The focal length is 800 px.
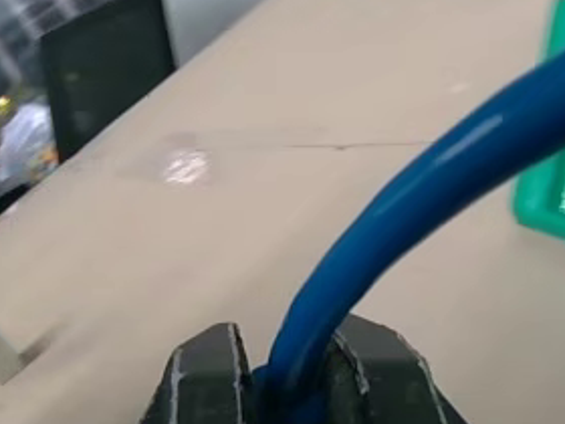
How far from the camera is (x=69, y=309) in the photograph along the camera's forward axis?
16.87 inches

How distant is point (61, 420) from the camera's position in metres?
0.33

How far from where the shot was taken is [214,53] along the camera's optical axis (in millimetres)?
754

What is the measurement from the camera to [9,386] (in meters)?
0.39

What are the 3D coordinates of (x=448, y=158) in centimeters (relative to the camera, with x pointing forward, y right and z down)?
(6.7, 1.3, -0.4)

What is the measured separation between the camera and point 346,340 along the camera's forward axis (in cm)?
8.3

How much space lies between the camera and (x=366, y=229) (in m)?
0.07

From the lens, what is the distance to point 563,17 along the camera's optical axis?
22.3 cm

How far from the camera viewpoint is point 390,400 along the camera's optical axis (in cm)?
7.4

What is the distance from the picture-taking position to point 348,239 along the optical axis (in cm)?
7.2
